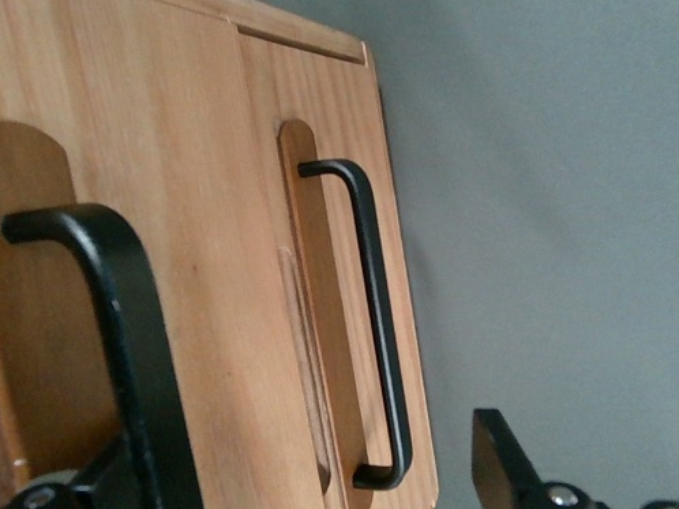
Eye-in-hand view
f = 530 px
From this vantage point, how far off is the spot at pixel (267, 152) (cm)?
22.2
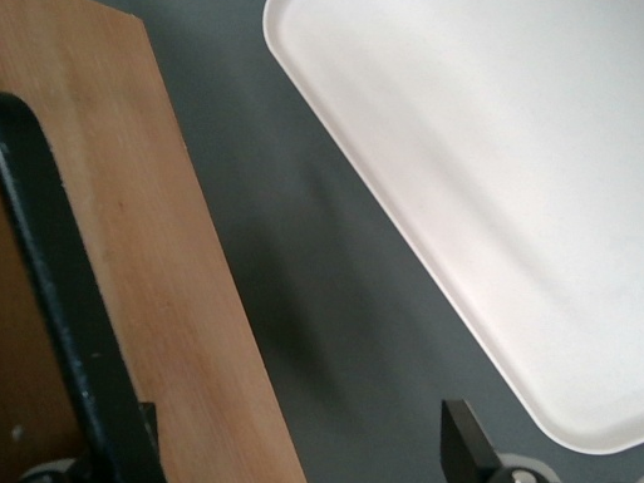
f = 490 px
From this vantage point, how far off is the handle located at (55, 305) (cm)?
9.7
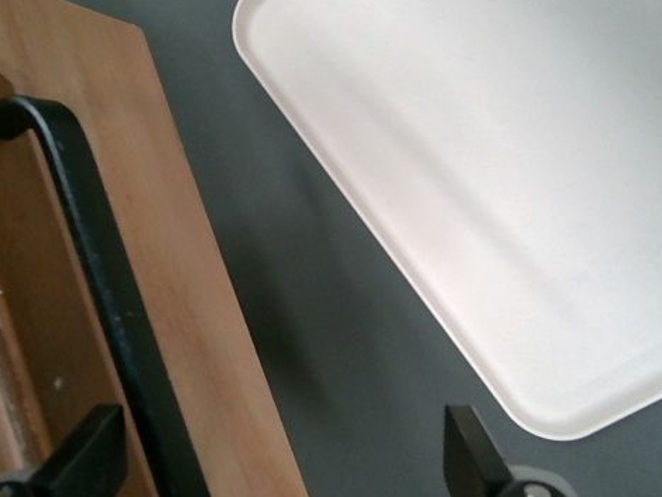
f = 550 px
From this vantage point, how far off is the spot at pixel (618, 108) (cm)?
31.8
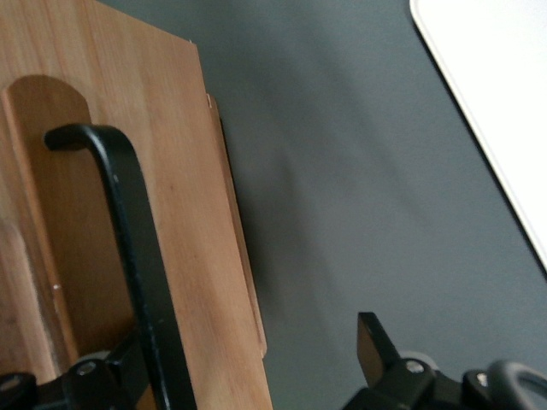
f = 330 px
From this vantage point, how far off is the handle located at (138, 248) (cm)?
10.4
